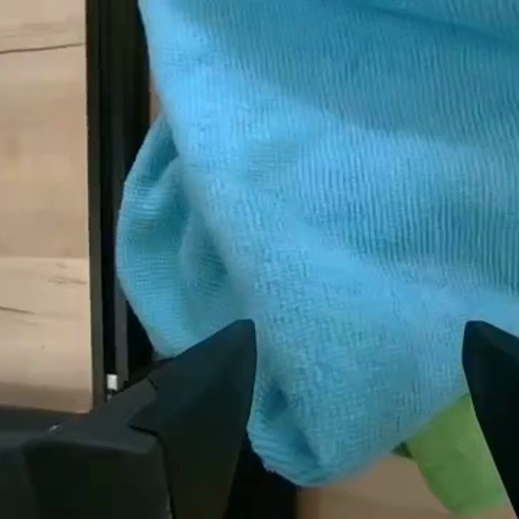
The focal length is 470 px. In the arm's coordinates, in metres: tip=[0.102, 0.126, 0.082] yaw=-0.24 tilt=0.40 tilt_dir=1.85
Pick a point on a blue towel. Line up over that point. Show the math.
Blue towel: at (420, 188)
Going straight down, the gripper lands at: (376, 329)
Error right in the image ≈ 0.013 m
Error up in the image ≈ 0.041 m
Image right, in the arm's axes = (cos(yaw), sin(yaw)) = (cos(-0.24), sin(-0.24)) = (0.971, -0.238)
Image up, in the arm's axes = (-sin(yaw), cos(yaw)) = (0.238, 0.971)
Move = error right × image right + error up × image up = 0.013 × (0.971, -0.238) + 0.041 × (0.238, 0.971) = (0.022, 0.037) m
Target = tip + move = (0.102, 0.126) + (0.022, 0.037) = (0.124, 0.163) m
Length of the move = √(0.022² + 0.037²) = 0.043 m
Lined up before the move (within 0.02 m)? 0.043 ≥ 0.02, so no
